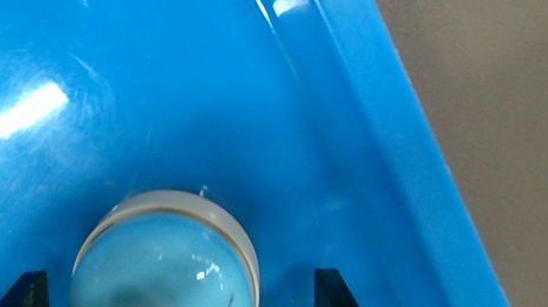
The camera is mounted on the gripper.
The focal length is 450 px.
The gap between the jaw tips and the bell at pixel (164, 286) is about 4.1 centimetres.
